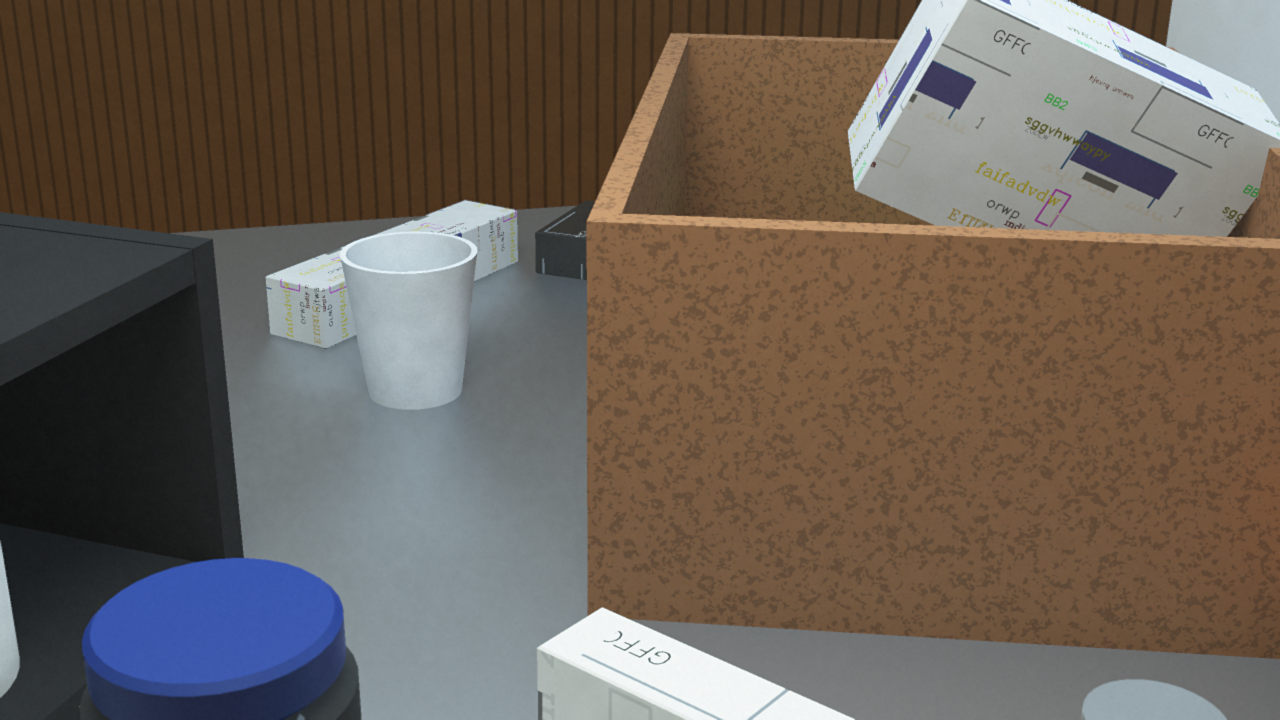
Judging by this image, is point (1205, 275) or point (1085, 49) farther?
point (1085, 49)

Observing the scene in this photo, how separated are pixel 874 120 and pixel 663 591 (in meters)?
0.250

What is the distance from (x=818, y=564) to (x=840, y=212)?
39.0 centimetres

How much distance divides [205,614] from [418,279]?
0.431 m

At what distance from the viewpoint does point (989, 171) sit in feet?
2.302

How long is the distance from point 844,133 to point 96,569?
51.5 cm

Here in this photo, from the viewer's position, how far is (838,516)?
1.988ft

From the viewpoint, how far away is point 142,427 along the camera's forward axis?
0.629m

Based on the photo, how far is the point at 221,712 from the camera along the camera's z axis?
346mm

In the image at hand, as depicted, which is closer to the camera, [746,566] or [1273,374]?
[1273,374]

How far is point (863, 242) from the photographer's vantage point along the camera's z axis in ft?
1.848

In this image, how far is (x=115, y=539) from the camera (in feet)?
2.154

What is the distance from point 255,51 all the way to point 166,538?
8.874 ft

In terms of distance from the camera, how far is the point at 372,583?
65.7cm

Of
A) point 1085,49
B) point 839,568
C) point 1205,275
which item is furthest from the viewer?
point 1085,49

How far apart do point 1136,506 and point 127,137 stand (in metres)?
3.050

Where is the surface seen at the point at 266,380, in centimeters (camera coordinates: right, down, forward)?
(-21.0, 1.2, 86.3)

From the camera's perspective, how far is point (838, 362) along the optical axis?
1.908 feet

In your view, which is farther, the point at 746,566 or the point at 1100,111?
the point at 1100,111

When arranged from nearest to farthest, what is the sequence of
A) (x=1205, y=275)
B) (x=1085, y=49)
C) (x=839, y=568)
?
(x=1205, y=275), (x=839, y=568), (x=1085, y=49)

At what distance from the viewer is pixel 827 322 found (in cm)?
57.6

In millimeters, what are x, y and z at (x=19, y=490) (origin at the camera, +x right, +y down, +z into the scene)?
(-269, 57, 665)

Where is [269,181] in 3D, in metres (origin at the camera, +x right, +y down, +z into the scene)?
(-0.794, -0.383, 3.288)
